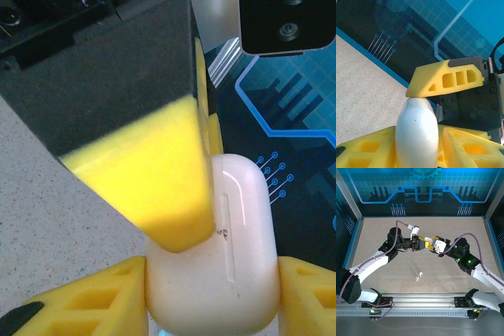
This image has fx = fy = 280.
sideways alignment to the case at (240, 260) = 0.3 in right.
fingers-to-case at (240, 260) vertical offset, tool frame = 0.5 in up.
